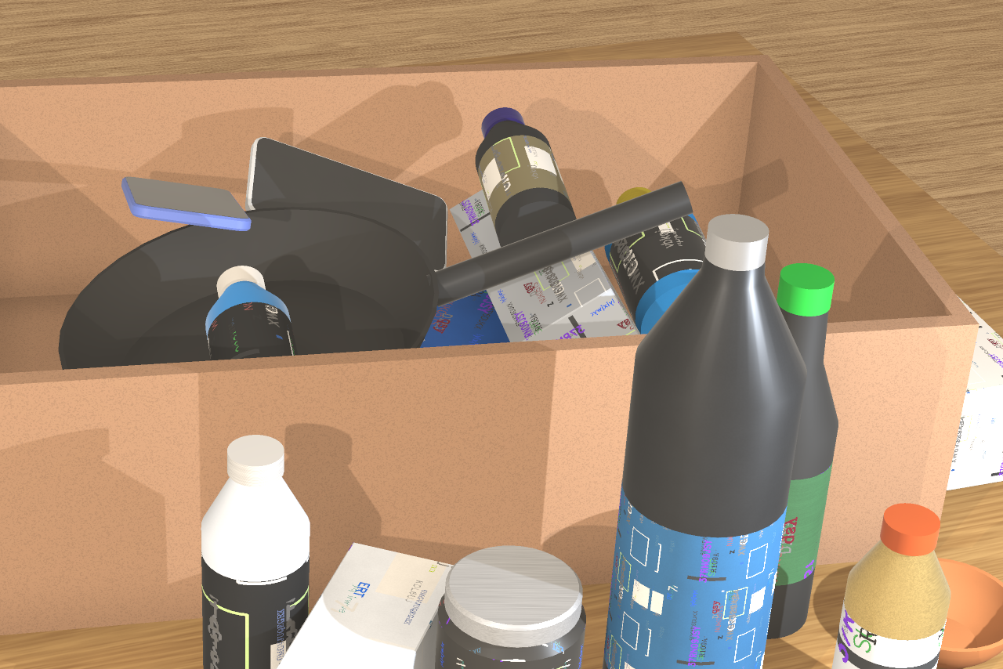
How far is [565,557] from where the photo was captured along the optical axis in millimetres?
1303

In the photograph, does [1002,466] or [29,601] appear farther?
[1002,466]

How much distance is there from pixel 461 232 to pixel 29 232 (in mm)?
313

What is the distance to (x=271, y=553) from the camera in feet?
3.740

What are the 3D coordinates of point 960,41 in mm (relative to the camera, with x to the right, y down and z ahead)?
(873, -557, 4098)

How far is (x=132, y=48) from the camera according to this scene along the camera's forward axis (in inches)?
151.41

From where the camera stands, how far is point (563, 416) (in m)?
1.249

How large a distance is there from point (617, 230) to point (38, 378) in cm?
38.5

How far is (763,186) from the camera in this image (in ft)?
5.260

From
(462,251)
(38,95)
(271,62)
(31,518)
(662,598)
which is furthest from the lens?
(271,62)

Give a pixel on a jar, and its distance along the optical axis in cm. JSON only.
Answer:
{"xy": [511, 612], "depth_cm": 112.9}

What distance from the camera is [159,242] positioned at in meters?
1.428

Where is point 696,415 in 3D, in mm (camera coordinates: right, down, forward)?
(97, 40, 1068)

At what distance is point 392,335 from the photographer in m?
1.382

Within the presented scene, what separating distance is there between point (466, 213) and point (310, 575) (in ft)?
1.160

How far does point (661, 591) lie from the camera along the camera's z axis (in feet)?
3.697

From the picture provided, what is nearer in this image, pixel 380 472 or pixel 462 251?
pixel 380 472

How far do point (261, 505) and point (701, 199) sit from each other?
0.617 meters
